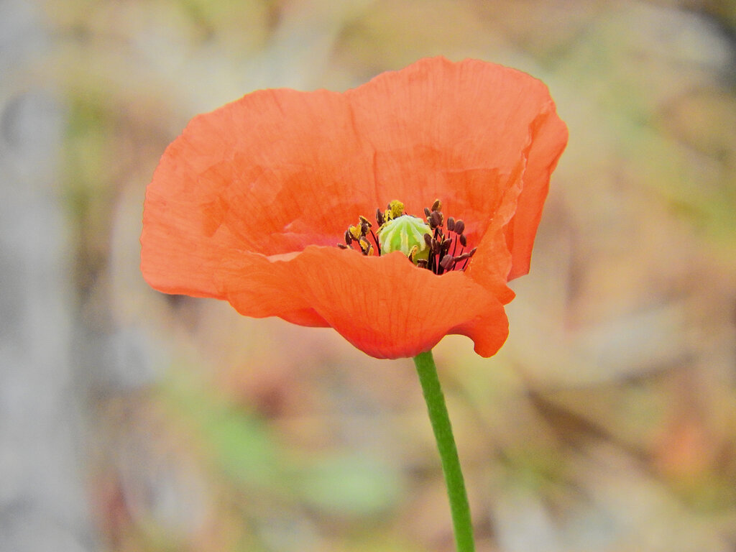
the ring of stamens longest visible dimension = 0.6 inches
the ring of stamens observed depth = 5.3 inches
